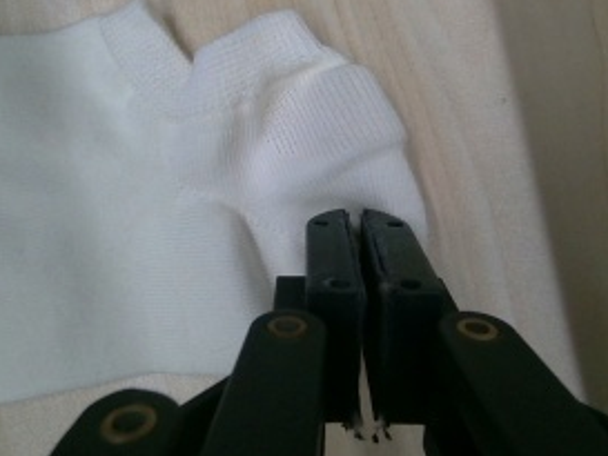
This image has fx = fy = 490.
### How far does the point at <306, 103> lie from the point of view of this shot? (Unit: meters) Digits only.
0.111

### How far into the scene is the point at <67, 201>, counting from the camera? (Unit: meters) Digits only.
0.115

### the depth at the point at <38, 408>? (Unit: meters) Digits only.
0.116

